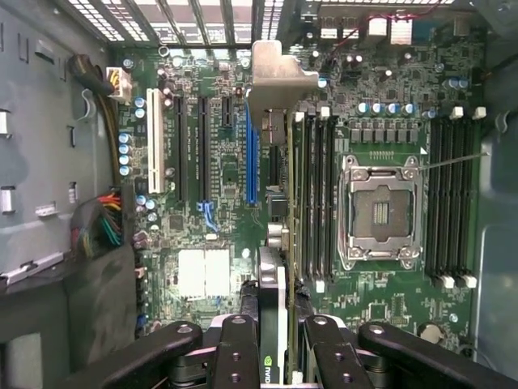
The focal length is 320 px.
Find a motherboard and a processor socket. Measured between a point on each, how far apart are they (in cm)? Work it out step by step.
Motherboard: at (385, 219), depth ≈ 28.5 cm
Processor socket: at (380, 198), depth ≈ 28.3 cm
Offset in the image plane ≈ 2.0 cm
Depth offset = 28.5 − 28.3 = 0.2 cm
Distance = √(offset in the image plane² + depth offset²) = √(2.0² + 0.2²) = 2.0 cm
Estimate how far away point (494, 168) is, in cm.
27.4
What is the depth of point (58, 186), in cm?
20.3
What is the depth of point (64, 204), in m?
0.21
